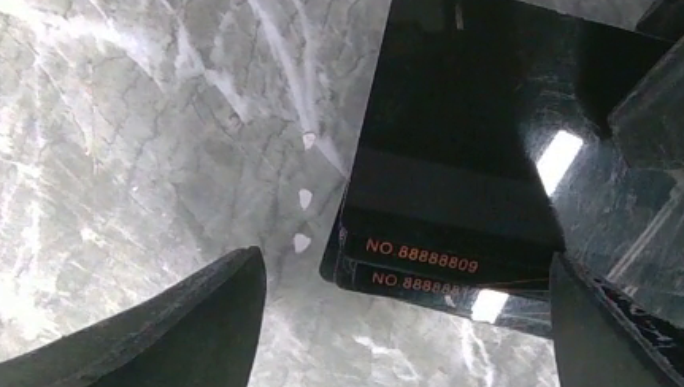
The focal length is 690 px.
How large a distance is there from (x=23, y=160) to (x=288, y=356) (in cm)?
7.3

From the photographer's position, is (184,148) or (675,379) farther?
(184,148)

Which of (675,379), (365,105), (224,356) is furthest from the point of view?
(365,105)

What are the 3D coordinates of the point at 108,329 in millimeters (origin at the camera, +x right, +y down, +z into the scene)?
(-32, 19, 102)

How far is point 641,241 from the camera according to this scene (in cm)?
14.5

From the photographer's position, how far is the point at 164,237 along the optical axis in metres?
0.16

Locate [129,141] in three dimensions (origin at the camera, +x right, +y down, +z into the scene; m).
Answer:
(-0.044, -0.011, 0.152)

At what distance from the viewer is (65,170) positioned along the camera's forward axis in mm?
155

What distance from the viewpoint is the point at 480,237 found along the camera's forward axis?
0.14 meters

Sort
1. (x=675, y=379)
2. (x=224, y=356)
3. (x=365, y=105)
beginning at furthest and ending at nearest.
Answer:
(x=365, y=105) > (x=224, y=356) > (x=675, y=379)

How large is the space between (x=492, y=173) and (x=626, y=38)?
3.8 centimetres

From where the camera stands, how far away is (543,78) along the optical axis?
0.13 m

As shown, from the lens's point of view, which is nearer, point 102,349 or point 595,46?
point 102,349

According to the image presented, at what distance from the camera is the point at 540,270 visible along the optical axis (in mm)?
148

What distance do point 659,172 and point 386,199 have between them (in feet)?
0.19

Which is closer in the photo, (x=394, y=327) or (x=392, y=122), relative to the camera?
(x=392, y=122)

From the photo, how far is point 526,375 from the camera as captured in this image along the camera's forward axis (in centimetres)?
17.1

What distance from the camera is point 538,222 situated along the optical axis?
0.14m

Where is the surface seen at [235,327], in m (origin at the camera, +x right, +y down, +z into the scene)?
(-0.019, 0.025, 0.131)

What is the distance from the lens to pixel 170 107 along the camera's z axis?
150 millimetres

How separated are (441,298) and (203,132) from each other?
0.208 ft

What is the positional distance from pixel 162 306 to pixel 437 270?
6.2 cm

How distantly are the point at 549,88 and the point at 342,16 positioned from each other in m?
0.04
